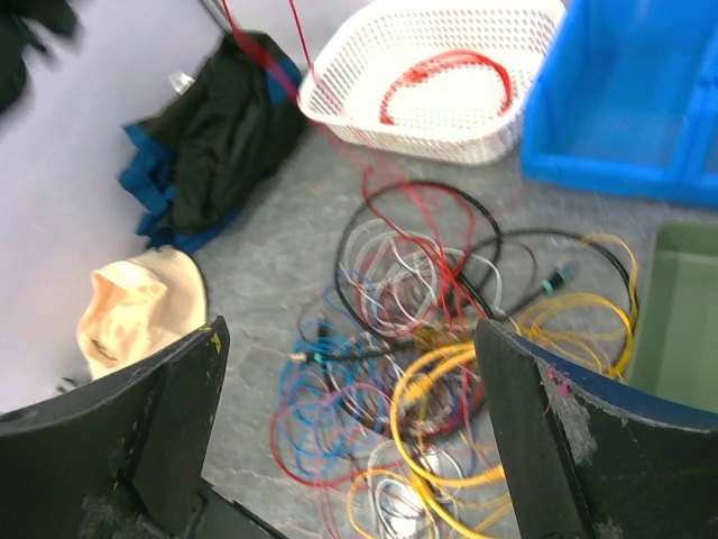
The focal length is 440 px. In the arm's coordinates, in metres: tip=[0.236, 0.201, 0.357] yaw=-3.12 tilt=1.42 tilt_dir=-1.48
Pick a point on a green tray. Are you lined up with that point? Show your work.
Green tray: pixel (674, 365)
Where the gripper would land if lowered straight down: (511, 457)
Offset right in the image ≈ 0.155 m
Offset up in the image ≈ 0.066 m
Image right, in the arm's axes = (cos(yaw), sin(yaw)) = (cos(-3.12), sin(-3.12)) = (-1.000, -0.022)
Image up, in the arm's axes = (-sin(yaw), cos(yaw)) = (0.022, -1.000)
Move = offset right × image right + offset up × image up = 0.155 × (-1.000, -0.022) + 0.066 × (0.022, -1.000) = (-0.154, -0.069) m
Goal = tip + move = (0.236, 0.201) + (-0.154, -0.069) = (0.082, 0.132) m
Distance to move = √((-0.154)² + (-0.069)²) = 0.169 m
Lined up (within 0.02 m)? 0.169 ≥ 0.02, so no
